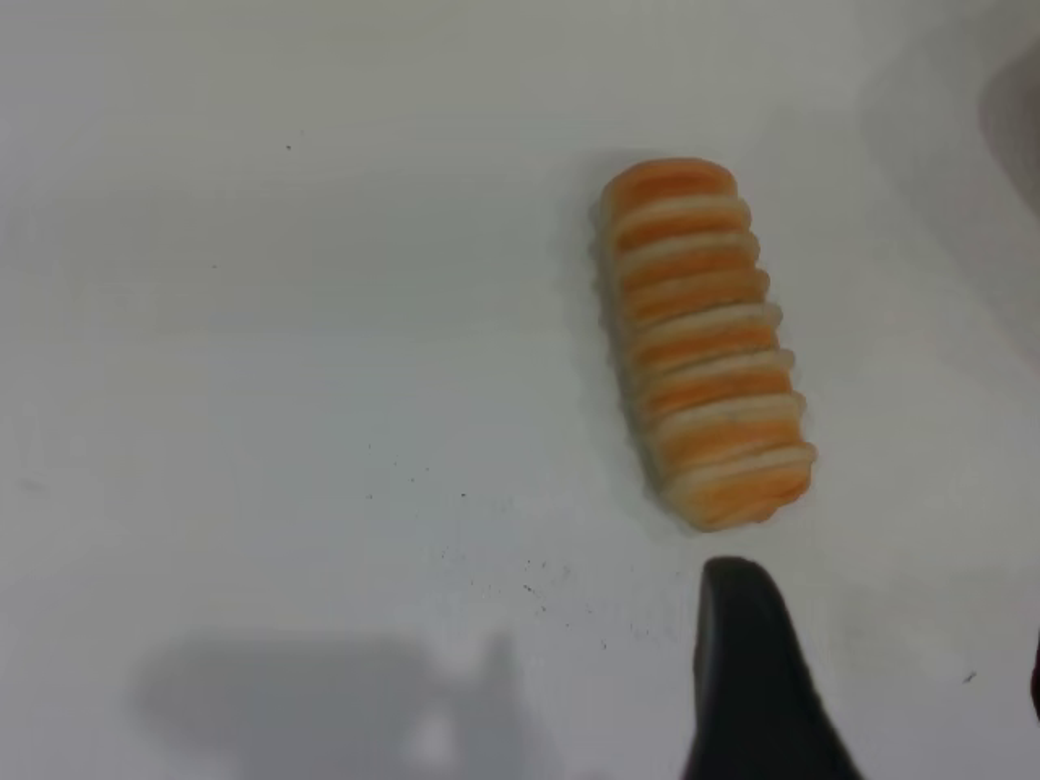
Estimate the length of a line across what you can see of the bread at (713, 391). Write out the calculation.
Physical size ≈ 12.1 cm
Edges: (654, 161), (748, 522)
Apparent size = sqrt((748 - 654)^2 + (522 - 161)^2) = 373 px
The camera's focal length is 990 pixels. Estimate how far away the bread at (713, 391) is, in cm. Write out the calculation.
Depth = focal length * physical size / apparent size = 990 * 12.1 / 373 = 32.1 cm
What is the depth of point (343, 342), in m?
0.34
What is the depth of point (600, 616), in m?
0.33
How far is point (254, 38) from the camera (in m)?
0.38
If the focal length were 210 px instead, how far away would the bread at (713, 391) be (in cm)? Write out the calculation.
Depth = focal length * physical size / apparent size = 210 * 12.1 / 373 = 6.8 cm
